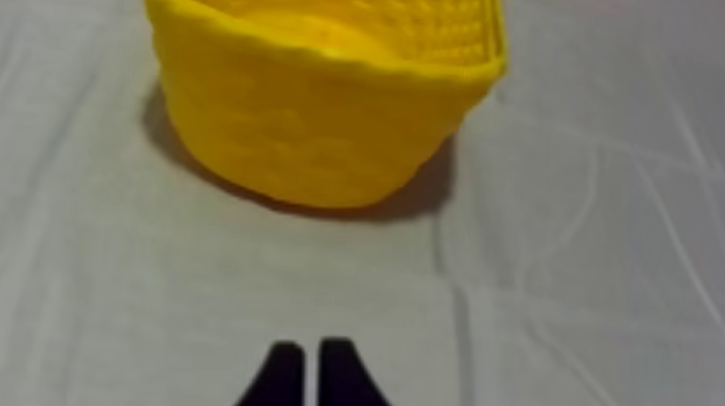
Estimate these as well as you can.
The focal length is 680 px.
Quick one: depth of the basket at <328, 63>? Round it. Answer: About 11 inches
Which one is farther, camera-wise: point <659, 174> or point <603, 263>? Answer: Point <659, 174>
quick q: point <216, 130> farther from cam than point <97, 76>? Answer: No
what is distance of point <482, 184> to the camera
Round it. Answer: About 16 inches
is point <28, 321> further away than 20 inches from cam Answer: No
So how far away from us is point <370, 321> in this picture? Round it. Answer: About 13 inches
